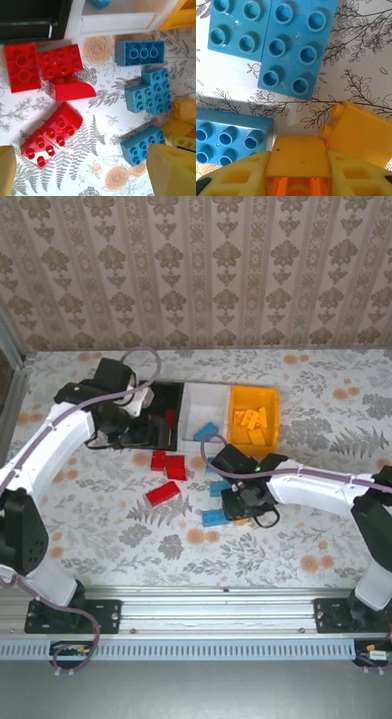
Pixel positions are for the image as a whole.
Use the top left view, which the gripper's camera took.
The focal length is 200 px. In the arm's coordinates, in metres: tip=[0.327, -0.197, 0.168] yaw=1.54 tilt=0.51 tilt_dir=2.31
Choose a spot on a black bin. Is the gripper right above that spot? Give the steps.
Black bin: at (5, 30)
Where the gripper would land: (32, 98)
Offset right in the image: about -0.027 m
Offset up in the image: about 0.072 m
Image right, in the arm's axes = (cos(yaw), sin(yaw)) = (cos(1.54), sin(1.54)) = (0.031, 1.000)
Image up, in the arm's axes = (-sin(yaw), cos(yaw)) = (-1.000, 0.031)
Move = offset right * image right + offset up * image up = -0.027 * (0.031, 1.000) + 0.072 * (-1.000, 0.031) = (-0.073, -0.025) m
New position = tip + move = (0.327, -0.197) + (-0.073, -0.025) = (0.254, -0.222) m
Distance to move = sqrt((-0.073)^2 + (-0.025)^2) = 0.077 m
Lined up (within 0.02 m)? 0.077 >= 0.02, so no
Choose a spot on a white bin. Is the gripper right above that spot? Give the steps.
White bin: at (116, 23)
Where the gripper would land: (32, 98)
Offset right in the image: about 0.087 m
Offset up in the image: about 0.084 m
Image right, in the arm's axes = (cos(yaw), sin(yaw)) = (cos(1.54), sin(1.54)) = (0.031, 1.000)
Image up, in the arm's axes = (-sin(yaw), cos(yaw)) = (-1.000, 0.031)
Move = offset right * image right + offset up * image up = 0.087 * (0.031, 1.000) + 0.084 * (-1.000, 0.031) = (-0.081, 0.090) m
New position = tip + move = (0.327, -0.197) + (-0.081, 0.090) = (0.246, -0.107) m
Distance to move = sqrt((-0.081)^2 + 0.090^2) = 0.121 m
Lined up (within 0.02 m)? 0.121 >= 0.02, so no
